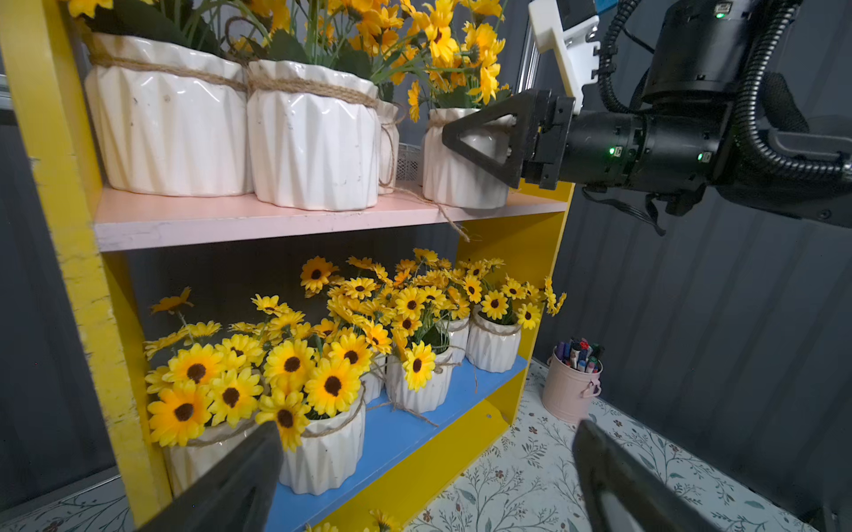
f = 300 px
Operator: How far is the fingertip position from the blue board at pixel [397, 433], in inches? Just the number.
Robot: 12.1
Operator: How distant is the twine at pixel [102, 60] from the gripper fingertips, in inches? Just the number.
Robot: 9.7
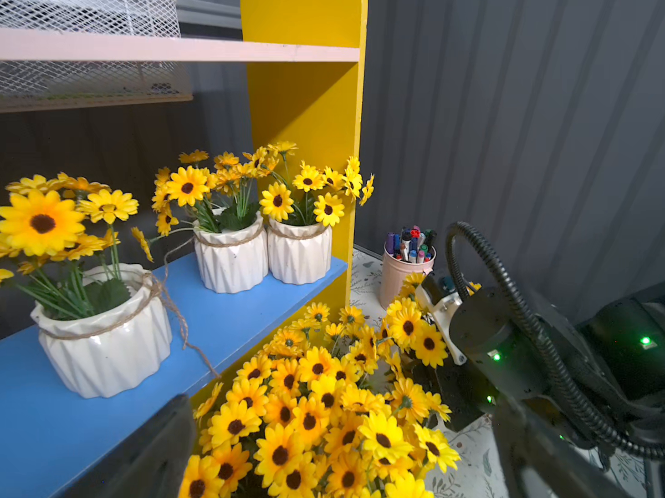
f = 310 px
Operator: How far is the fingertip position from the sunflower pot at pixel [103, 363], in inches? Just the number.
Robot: 10.3
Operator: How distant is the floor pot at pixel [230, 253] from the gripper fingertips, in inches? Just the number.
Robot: 12.1
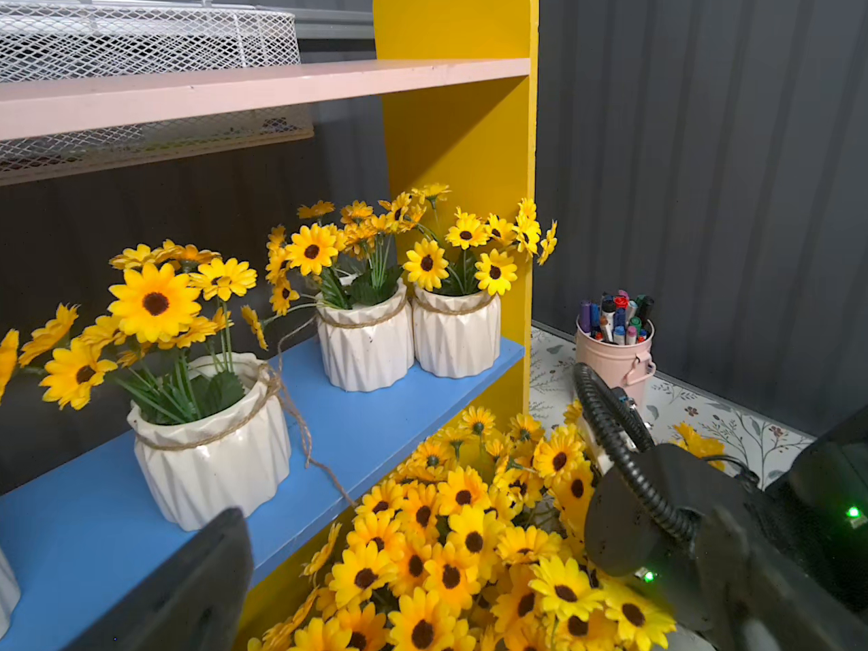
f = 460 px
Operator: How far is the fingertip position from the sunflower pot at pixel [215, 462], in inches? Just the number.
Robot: 10.4
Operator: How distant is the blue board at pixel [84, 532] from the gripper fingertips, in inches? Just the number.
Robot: 14.2
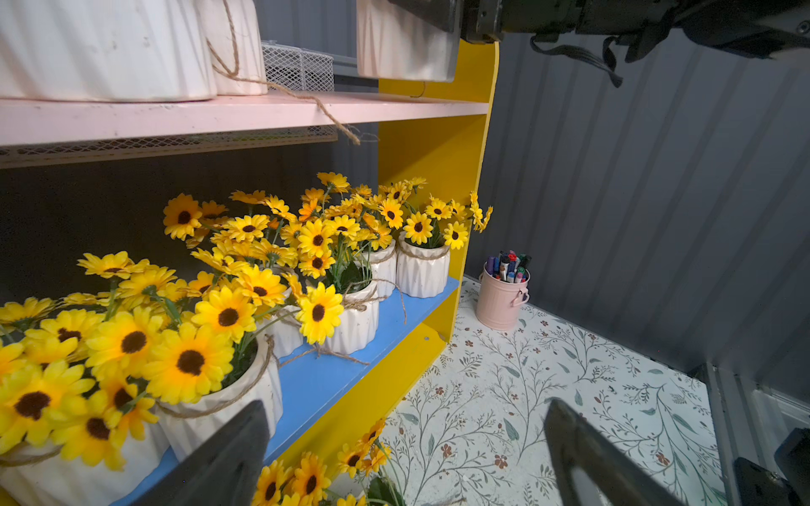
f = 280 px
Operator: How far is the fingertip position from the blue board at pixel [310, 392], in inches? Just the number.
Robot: 9.8
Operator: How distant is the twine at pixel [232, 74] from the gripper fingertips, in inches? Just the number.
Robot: 8.1
